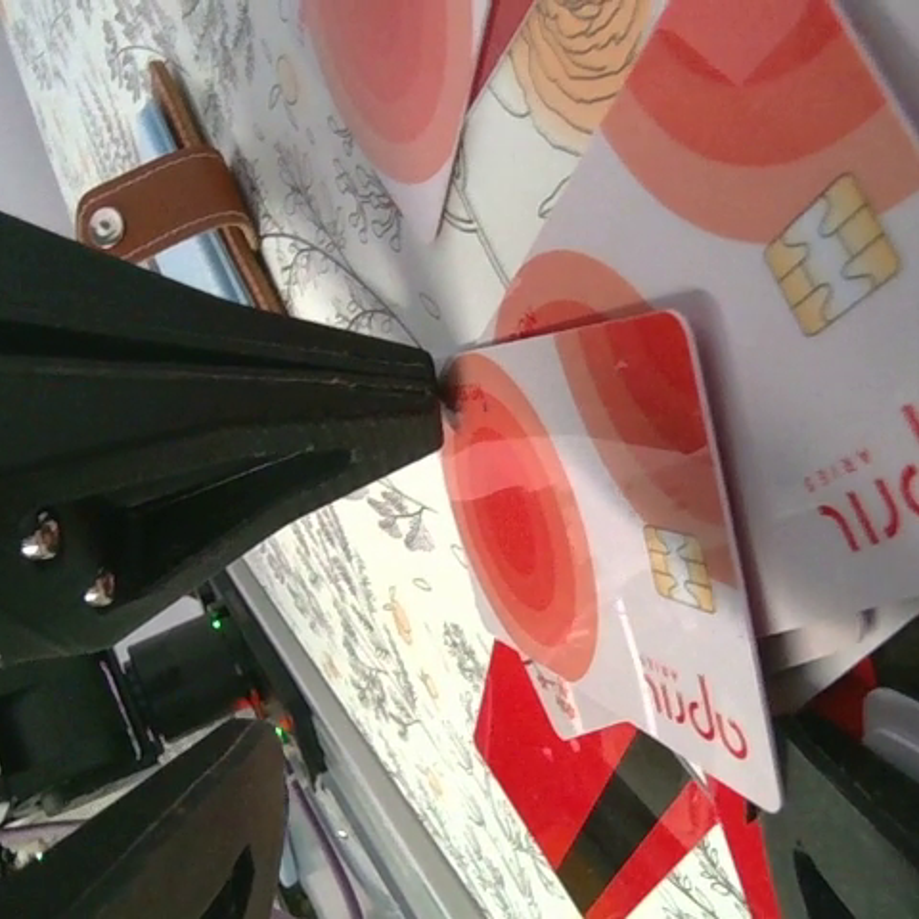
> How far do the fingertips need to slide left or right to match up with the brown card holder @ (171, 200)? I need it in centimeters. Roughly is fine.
9 centimeters to the left
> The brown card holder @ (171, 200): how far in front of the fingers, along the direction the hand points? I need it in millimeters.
131 millimeters
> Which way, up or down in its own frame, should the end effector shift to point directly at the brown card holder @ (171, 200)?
up
